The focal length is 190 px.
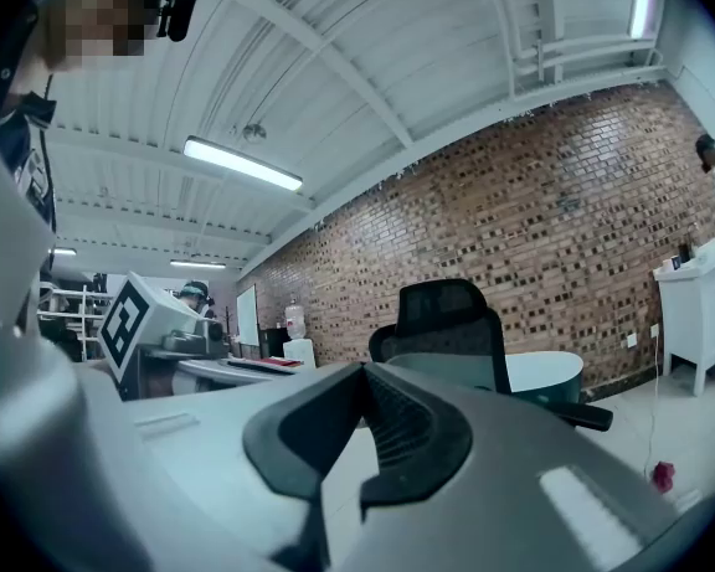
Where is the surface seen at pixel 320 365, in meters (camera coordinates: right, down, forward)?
(-0.490, 1.062, 2.395)

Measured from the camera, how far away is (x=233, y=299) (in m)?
4.430

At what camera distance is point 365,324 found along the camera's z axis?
6.412 feet

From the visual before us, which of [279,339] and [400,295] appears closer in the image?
[400,295]

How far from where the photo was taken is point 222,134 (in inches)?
48.43

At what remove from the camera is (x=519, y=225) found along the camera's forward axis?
3.479 ft

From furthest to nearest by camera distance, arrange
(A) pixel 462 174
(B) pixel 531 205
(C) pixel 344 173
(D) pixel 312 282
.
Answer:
(D) pixel 312 282, (C) pixel 344 173, (A) pixel 462 174, (B) pixel 531 205

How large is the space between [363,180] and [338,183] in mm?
439

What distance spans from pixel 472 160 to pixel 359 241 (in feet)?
4.491

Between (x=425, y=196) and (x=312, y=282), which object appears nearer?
(x=425, y=196)

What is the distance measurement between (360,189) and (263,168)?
3.534ft

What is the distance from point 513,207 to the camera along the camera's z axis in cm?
107.7

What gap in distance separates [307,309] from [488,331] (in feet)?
7.630

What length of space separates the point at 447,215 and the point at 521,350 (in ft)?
4.008

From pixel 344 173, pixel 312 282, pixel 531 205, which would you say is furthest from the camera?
pixel 312 282

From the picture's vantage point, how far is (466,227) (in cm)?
132.6

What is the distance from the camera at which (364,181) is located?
6.462ft

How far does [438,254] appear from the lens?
1.476m

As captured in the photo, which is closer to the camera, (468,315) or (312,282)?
(468,315)

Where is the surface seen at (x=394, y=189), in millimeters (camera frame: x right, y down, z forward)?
(371, -988, 1737)

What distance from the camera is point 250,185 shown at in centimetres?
184.2

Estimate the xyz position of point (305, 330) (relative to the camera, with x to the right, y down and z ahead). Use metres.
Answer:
(-0.730, 0.638, 2.591)

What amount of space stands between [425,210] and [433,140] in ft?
2.453
